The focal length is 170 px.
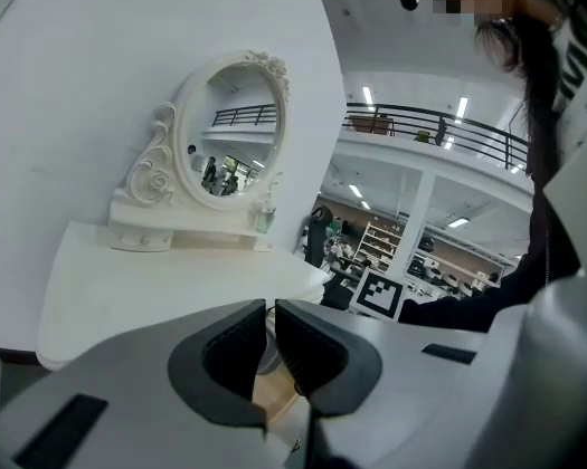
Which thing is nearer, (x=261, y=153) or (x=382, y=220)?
(x=261, y=153)

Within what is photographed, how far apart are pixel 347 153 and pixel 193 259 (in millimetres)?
3253

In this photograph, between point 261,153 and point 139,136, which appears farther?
point 261,153

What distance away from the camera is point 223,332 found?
0.069 m

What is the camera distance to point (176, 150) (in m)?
0.397

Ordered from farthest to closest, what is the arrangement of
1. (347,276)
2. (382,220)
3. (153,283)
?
(382,220) → (347,276) → (153,283)

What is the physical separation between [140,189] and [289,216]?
2.809 ft

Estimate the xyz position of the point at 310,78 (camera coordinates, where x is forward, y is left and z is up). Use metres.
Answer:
(0.728, -0.120, 0.874)

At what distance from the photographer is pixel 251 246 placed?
2.458 ft

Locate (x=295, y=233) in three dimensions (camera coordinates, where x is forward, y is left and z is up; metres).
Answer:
(1.324, -0.018, 0.004)

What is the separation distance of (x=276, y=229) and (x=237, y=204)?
1.300 feet

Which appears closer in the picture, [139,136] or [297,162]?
[139,136]

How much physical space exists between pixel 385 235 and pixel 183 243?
6.039 m

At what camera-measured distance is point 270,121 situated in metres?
0.683

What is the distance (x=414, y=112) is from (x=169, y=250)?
450.9 centimetres

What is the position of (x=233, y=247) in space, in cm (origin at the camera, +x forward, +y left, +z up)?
(69.7, 25.8, -5.9)

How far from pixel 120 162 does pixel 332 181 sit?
203.09 inches

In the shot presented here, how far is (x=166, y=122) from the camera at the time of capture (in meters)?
0.343

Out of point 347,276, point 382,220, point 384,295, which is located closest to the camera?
point 384,295

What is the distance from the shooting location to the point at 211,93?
41.7cm

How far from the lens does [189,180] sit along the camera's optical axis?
475 mm

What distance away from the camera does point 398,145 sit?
7.984 feet

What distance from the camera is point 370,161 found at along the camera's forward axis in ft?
9.447
